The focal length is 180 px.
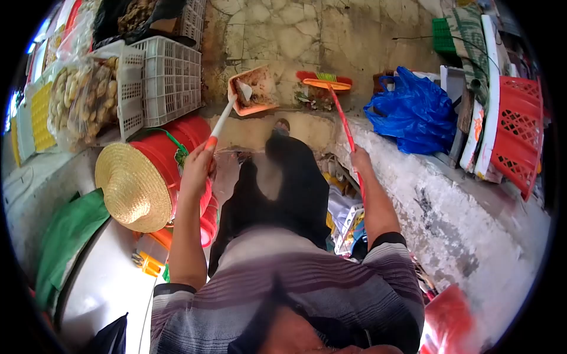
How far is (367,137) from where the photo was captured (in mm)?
762

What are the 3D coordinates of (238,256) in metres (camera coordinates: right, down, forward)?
(-0.077, 0.162, 0.309)

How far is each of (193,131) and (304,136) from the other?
2.152 ft

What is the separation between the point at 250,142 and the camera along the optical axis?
110.2 centimetres

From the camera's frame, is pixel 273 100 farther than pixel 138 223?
Yes

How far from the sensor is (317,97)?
1.12 m

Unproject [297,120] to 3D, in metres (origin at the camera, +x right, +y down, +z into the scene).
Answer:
(0.108, -0.305, 1.068)

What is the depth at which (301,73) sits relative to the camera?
104.6cm

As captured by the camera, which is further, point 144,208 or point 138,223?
point 138,223

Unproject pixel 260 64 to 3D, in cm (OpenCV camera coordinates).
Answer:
(-11.8, -66.1, 98.6)

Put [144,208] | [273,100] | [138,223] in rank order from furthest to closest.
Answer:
[273,100] → [138,223] → [144,208]

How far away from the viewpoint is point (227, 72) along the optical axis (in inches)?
38.41

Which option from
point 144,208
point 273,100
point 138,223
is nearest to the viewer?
point 144,208

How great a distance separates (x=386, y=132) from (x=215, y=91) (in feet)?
3.27

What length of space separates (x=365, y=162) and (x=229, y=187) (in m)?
1.10

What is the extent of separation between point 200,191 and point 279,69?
0.96 meters

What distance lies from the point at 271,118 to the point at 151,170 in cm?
75.8

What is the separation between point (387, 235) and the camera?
11.94 inches

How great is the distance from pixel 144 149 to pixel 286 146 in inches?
20.43

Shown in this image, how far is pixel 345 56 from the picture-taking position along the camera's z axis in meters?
0.99

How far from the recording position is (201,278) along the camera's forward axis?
324mm

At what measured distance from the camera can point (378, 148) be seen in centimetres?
68.2
